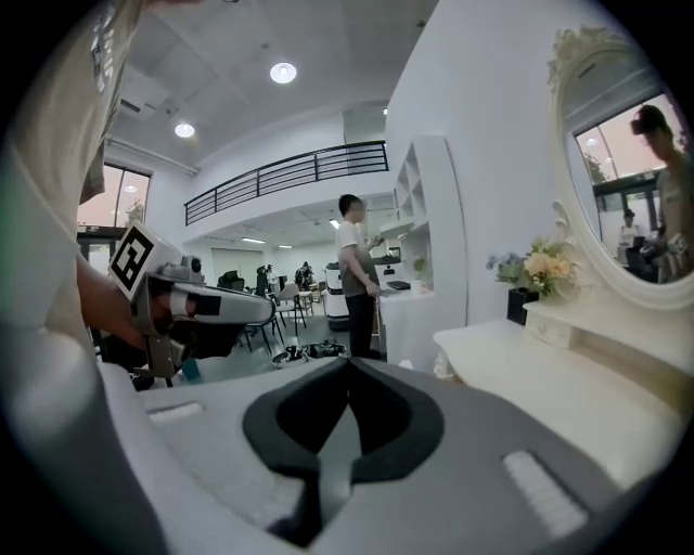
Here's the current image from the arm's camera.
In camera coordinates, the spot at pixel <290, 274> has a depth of 5.22 m.
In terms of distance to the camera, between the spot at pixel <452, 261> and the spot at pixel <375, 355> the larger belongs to the spot at pixel <375, 355>.
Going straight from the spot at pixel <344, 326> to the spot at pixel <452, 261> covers 2.14 m.
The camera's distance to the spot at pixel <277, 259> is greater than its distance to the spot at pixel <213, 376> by 3.80 m.
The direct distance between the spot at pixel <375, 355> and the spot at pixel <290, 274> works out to 4.15 m.
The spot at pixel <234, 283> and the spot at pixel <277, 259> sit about 2.70 m from each other.
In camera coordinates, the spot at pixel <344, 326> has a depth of 2.79 m.
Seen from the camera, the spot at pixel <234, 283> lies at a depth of 2.73 m.
